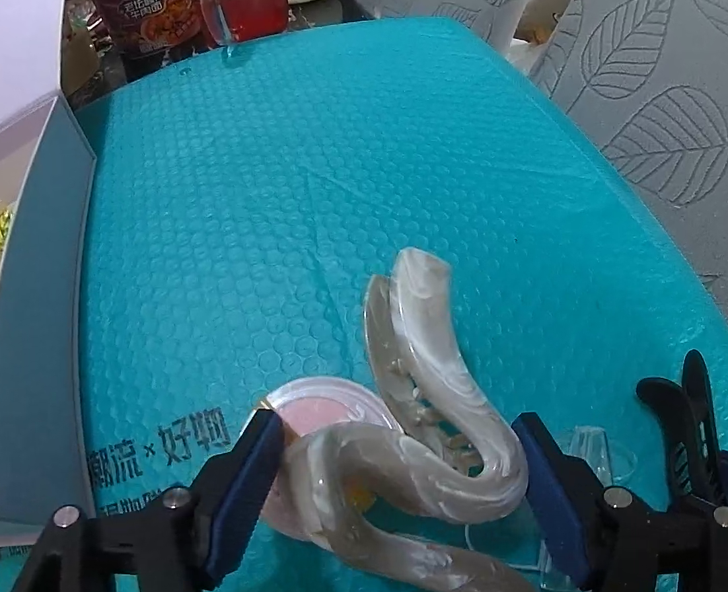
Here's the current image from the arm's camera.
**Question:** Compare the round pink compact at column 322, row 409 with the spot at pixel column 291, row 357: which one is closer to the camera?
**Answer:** The round pink compact at column 322, row 409, I think.

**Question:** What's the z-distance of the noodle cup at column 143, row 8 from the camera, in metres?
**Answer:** About 0.258 m.

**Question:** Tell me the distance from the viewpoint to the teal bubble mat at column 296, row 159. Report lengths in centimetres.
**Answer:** Roughly 19.7 cm from the viewpoint.

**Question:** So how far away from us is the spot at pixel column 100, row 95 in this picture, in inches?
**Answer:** Its depth is about 11.1 in.

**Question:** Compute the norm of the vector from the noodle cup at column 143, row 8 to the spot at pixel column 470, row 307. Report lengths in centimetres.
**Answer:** It's about 37.7 cm.

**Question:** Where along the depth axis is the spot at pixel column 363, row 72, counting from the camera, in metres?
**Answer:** I'd estimate 0.231 m.

